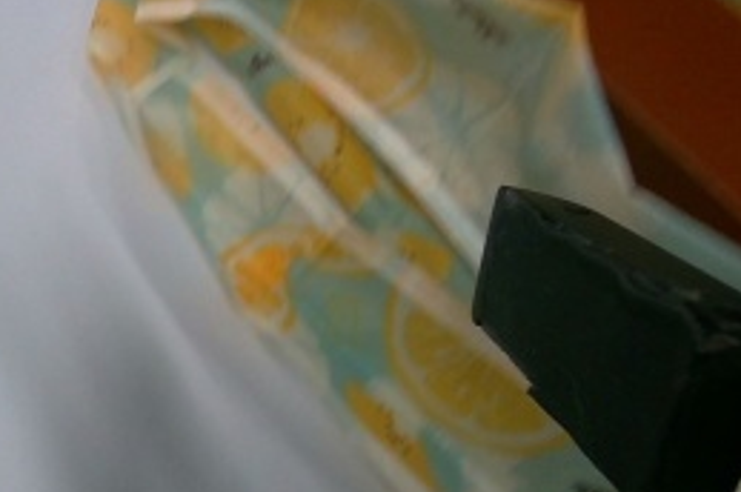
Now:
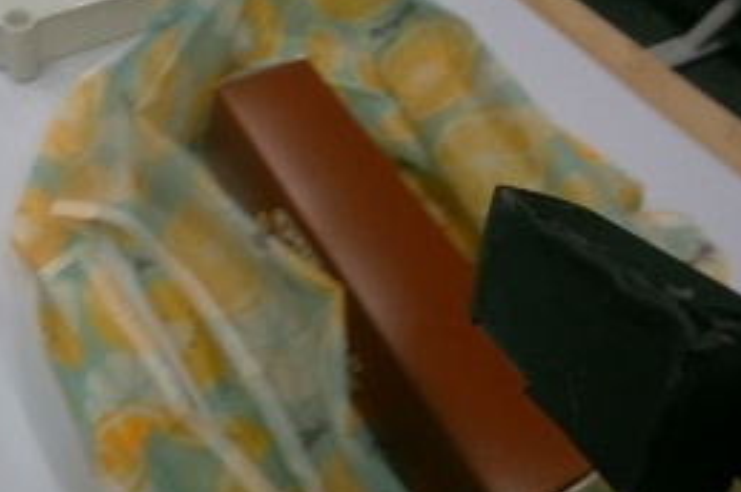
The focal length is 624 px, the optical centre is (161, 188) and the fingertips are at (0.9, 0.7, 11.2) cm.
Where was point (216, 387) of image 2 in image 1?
[375, 198]
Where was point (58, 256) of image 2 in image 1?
[149, 73]
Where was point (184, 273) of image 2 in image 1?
[314, 68]
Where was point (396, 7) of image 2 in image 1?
out of view
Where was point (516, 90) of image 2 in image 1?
out of view
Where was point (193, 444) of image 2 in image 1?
[352, 269]
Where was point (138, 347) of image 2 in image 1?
[266, 161]
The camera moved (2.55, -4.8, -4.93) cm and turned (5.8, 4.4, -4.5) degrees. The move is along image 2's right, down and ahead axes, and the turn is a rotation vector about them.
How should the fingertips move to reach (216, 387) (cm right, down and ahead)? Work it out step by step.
Match in image 1: (375, 198)
Lens distortion: small
With the camera's turn undone = (375, 198) rotated by (-5.8, -4.4, 4.5) degrees = (320, 275)
Parallax in y = 275 - 387 = -112 px
Pixels from centre = 275 - 188 = 87 px
Depth = (focal length · move down - pixels from centre · move ahead) / parallax = (624 · (-4.8) - 87 · (-4.93)) / (-112) = (-2995.2 - (-428.91)) / (-112) = -2566.29 / (-112) = 22.9 cm
Right of the camera = (x - centre x) · depth / focal length = (216 - 161) · 22.9 / 624 = 2.0 cm
Down from the camera = (y - centre y) · depth / focal length = (387 - 188) · 22.9 / 624 = 7.3 cm
From the fingertips = (right, down, depth) - fingertips = (2.0, 7.3, 22.9) - (0.9, 0.7, 11.2) = (1.1, 6.6, 11.7) cm
Between the fingers? no
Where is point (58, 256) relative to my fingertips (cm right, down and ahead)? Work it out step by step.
Match in image 1: (149, 73)
Lens distortion: small
With the camera's turn undone = (149, 73) rotated by (-5.8, -4.4, 4.5) degrees = (108, 135)
Parallax in y = 135 - 256 = -121 px
Pixels from centre = 135 - 188 = -53 px
Depth = (focal length · move down - pixels from centre · move ahead) / parallax = (624 · (-4.8) - (-53) · (-4.93)) / (-121) = (-2995.2 - 261.29) / (-121) = -3256.49 / (-121) = 26.9 cm
Right of the camera = (x - centre x) · depth / focal length = (58 - 161) · 26.9 / 624 = -4.4 cm
Down from the camera = (y - centre y) · depth / focal length = (256 - 188) · 26.9 / 624 = 2.9 cm
From the fingertips = (right, down, depth) - fingertips = (-4.4, 2.9, 26.9) - (0.9, 0.7, 11.2) = (-5.3, 2.2, 15.7) cm
Between the fingers? no
